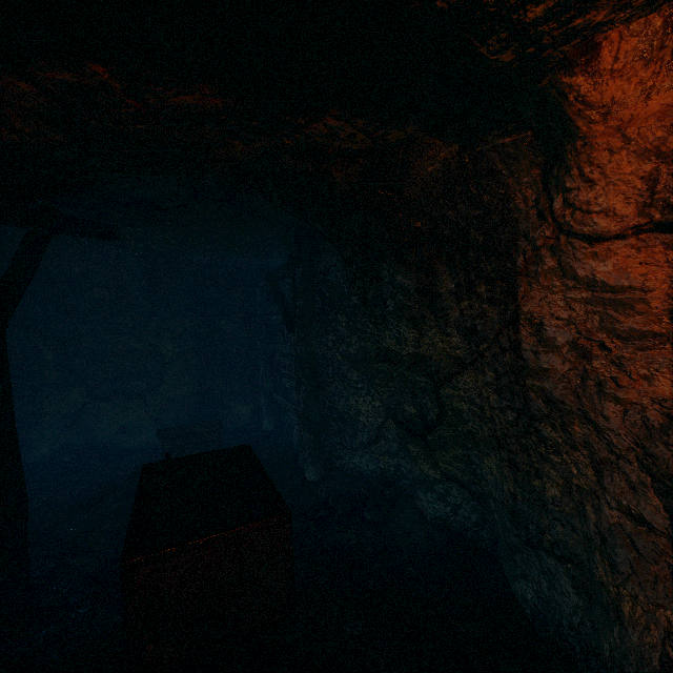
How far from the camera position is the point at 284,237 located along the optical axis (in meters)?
6.37

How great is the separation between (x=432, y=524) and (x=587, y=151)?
4451mm

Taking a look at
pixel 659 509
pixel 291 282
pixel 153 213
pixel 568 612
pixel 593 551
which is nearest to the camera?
pixel 659 509

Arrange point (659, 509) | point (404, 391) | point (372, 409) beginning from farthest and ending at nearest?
point (372, 409), point (404, 391), point (659, 509)

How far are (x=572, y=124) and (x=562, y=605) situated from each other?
3.65m

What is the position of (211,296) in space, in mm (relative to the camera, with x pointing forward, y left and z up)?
(8969, 3321, 1079)

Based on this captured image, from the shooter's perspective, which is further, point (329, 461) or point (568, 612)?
point (329, 461)

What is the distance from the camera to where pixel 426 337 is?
3.95 m

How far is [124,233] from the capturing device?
214 inches

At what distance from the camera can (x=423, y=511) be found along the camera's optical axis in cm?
484

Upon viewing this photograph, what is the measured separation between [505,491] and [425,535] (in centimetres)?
148

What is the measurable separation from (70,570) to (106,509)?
135 cm

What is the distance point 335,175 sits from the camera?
3.29m

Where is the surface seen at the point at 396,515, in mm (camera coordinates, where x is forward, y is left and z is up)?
(4918, -884, -2620)

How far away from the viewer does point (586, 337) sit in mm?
2443

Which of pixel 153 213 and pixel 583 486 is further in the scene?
pixel 153 213

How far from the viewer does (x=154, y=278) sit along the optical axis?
25.4 ft

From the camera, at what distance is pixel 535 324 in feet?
9.15

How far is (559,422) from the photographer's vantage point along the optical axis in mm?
2750

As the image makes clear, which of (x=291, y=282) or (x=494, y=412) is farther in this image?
(x=291, y=282)

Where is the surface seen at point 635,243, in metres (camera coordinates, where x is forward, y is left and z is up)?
(2.06, -1.83, 0.57)

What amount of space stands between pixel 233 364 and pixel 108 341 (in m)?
2.94

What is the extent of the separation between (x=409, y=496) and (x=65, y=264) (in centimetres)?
795
